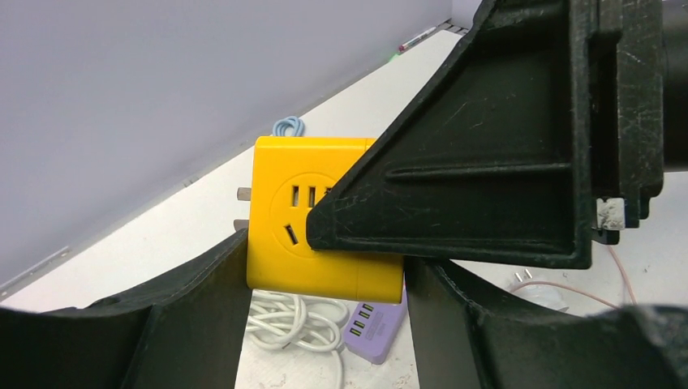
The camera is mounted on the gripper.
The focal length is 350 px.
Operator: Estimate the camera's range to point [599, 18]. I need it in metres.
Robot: It's 0.079 metres away.
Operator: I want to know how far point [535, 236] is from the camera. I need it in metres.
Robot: Maybe 0.092 metres.
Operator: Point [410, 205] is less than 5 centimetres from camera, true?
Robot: No
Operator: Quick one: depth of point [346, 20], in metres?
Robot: Looks like 0.696 metres.
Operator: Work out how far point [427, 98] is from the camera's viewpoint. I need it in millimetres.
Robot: It's about 102 millimetres away.
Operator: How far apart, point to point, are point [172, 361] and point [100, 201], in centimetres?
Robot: Around 63.3 centimetres, point to point.
